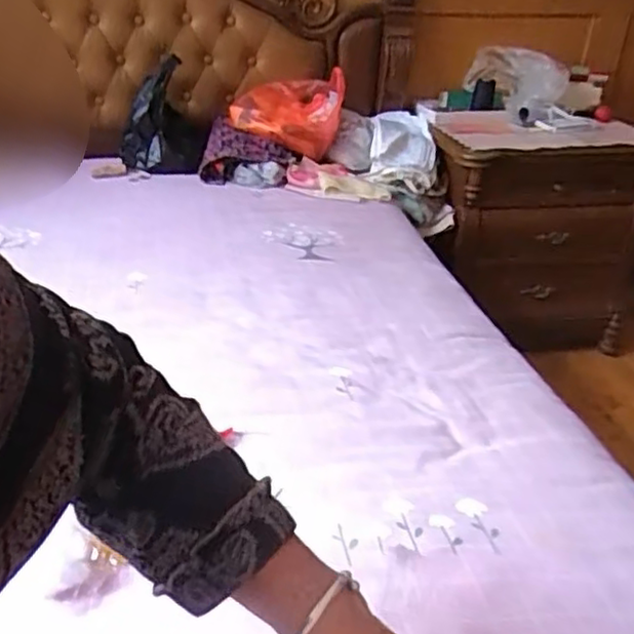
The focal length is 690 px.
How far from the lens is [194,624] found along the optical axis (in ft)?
1.96

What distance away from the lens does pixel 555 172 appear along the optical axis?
149.4 centimetres

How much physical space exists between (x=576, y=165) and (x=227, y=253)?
2.572ft

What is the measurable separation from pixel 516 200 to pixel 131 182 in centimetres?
83.1

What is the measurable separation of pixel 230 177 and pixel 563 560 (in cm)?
104.0

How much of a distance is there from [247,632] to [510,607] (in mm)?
232

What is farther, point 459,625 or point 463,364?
point 463,364

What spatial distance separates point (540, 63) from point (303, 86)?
21.74 inches

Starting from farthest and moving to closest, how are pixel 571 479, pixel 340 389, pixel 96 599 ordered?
pixel 340 389, pixel 571 479, pixel 96 599

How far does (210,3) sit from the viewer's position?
4.906 feet

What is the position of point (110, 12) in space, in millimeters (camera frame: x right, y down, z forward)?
(-449, -661, 1457)

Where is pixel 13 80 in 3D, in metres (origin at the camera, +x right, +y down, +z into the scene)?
(-0.704, -0.550, 1.544)

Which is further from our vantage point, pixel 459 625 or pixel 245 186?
pixel 245 186

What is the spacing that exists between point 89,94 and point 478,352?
108.0cm

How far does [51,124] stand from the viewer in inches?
61.80

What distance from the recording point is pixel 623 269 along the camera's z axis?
168.7 cm

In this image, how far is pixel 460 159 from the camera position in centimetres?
154.3

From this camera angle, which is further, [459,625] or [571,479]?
[571,479]

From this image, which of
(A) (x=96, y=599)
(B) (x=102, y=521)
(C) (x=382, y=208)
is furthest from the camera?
(C) (x=382, y=208)

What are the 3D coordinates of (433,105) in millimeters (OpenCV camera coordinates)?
(273, -500, 1639)

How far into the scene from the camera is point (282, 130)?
143.4cm

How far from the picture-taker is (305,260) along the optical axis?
1203 mm

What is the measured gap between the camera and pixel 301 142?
1451 mm
